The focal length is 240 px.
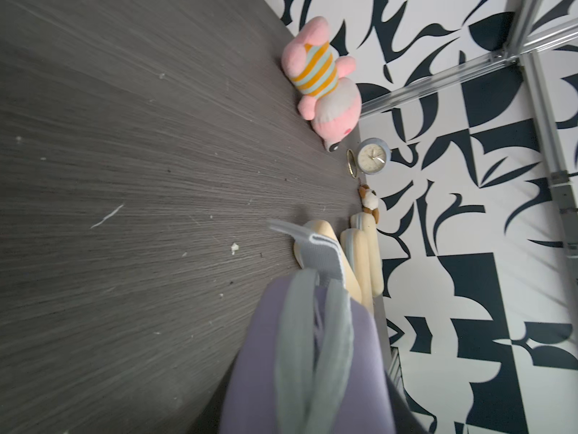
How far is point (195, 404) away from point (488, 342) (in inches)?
29.82

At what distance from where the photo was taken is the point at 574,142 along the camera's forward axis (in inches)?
21.04

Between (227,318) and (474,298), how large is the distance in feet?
2.317

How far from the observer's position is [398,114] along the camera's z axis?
0.764 m

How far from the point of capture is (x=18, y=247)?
134mm

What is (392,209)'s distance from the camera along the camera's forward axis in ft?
2.522

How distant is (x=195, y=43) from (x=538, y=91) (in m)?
0.792

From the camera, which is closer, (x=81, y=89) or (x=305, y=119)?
(x=81, y=89)

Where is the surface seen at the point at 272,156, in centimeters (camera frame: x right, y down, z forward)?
(-2.1, -8.1, 34.2)

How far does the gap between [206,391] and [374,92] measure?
31.77 inches

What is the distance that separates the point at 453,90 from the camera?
678 millimetres

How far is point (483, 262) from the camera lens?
0.634m

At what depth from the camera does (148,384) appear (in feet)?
0.579

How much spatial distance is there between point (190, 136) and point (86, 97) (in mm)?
77

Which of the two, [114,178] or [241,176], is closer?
[114,178]

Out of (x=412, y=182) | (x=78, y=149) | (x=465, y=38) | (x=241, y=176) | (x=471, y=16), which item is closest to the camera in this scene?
(x=78, y=149)

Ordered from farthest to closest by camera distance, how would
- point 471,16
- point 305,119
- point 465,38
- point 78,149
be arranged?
point 465,38
point 471,16
point 305,119
point 78,149

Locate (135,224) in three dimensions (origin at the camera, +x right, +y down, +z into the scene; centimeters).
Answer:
(-11.0, 0.5, 18.2)

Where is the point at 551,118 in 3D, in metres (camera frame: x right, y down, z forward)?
(0.637, -0.223, 0.547)

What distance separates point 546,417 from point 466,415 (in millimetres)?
169

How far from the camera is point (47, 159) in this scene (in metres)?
0.147

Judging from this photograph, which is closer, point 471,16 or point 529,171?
point 471,16

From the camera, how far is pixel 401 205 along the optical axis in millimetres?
753
